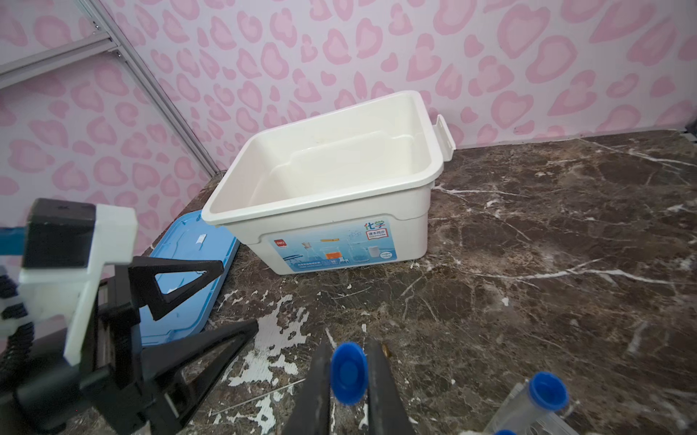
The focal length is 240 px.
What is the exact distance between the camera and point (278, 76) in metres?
0.598

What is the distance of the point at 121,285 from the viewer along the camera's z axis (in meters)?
0.200

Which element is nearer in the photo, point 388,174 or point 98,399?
point 98,399

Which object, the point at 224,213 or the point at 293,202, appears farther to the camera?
the point at 224,213

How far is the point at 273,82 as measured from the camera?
1.997 ft

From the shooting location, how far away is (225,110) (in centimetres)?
70.7

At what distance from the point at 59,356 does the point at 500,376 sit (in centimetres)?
37.9

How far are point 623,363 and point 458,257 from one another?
0.187m

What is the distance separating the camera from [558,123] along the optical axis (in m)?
0.498

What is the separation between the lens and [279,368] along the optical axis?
1.123 feet

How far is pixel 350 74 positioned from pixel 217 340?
544 mm

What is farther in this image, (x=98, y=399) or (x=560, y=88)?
(x=560, y=88)

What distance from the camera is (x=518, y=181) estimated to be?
17.29 inches

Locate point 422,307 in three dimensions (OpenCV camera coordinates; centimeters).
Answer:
(10.7, 11.7, 34.1)

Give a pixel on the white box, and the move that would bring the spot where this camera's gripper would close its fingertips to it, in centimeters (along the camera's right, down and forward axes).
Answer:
(320, 199), offset (-2.8, -7.0, 18.5)

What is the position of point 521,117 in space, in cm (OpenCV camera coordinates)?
(36.7, -19.8, 50.8)

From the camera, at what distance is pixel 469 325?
309 millimetres

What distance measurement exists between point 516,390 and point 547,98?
496 millimetres
